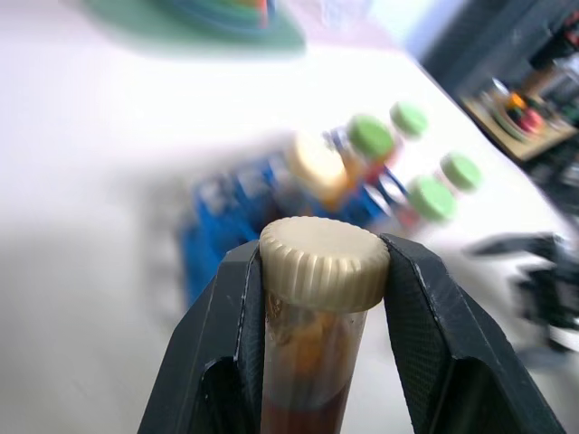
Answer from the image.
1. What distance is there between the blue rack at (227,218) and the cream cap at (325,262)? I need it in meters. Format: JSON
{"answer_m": 0.177}
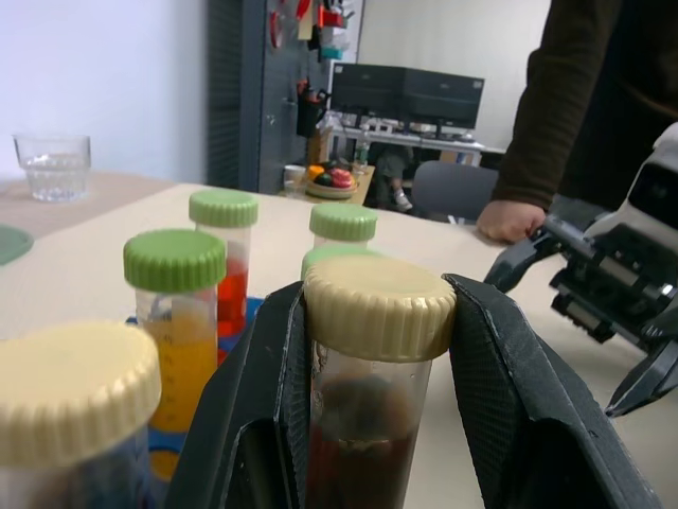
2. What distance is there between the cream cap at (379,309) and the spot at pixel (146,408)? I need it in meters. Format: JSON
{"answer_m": 0.057}
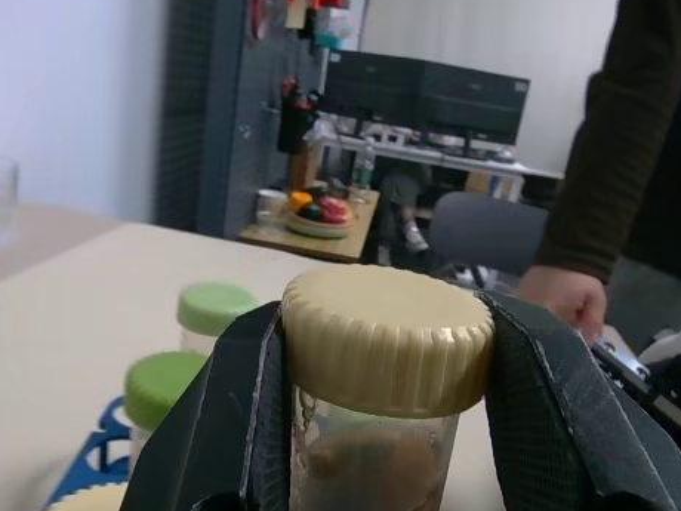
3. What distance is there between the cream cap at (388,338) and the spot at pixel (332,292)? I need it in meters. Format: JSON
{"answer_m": 0.015}
